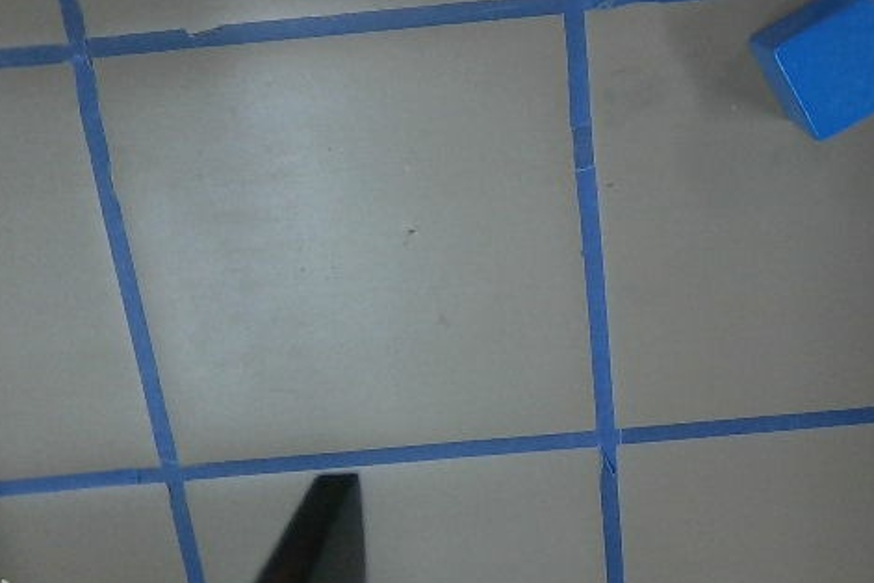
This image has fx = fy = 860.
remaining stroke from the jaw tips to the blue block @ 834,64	22.9 centimeters
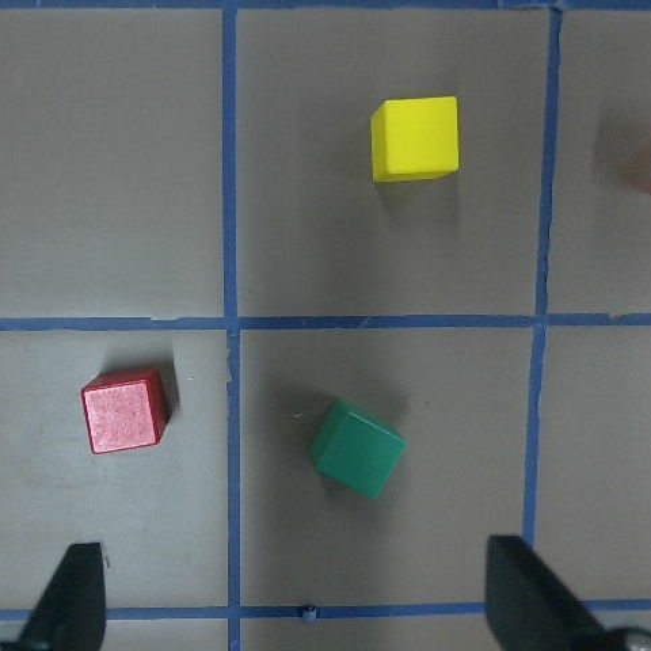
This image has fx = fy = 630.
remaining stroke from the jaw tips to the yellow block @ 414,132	28.7 centimeters
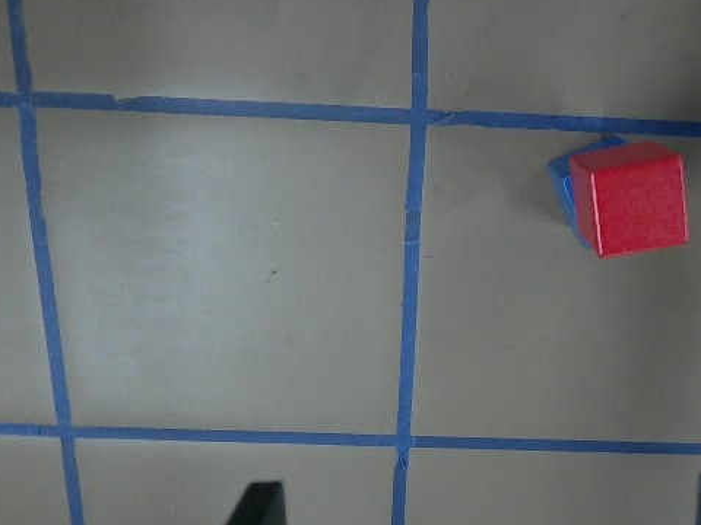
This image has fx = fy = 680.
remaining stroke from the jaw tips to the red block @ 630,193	19.9 centimeters
